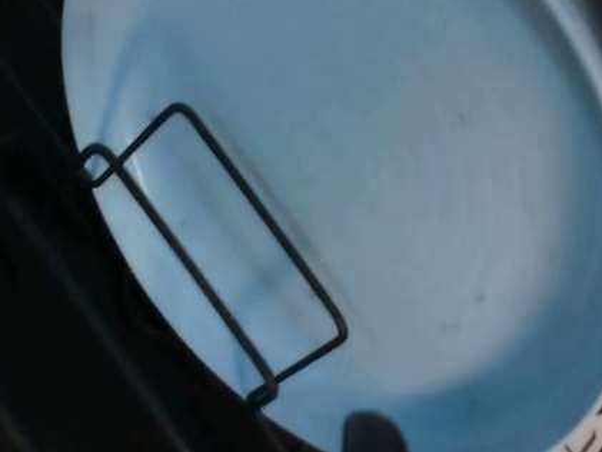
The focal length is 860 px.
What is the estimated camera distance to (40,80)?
345 millimetres

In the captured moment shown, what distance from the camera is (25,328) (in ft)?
1.025

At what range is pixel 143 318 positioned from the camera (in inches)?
13.24

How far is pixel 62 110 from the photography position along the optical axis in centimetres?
34.4

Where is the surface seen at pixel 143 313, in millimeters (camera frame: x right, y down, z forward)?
(-62, 35, 337)

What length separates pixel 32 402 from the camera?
0.305 meters

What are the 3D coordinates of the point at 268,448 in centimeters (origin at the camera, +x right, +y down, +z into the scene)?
(-1.3, 9.0, 34.8)

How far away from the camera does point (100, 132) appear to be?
0.289 m

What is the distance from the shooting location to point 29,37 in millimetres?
349

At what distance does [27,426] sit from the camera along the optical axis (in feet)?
0.989

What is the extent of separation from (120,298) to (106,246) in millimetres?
21

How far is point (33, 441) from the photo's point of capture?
0.987ft

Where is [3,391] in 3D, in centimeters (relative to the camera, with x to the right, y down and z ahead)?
(-10.6, 5.9, 30.1)
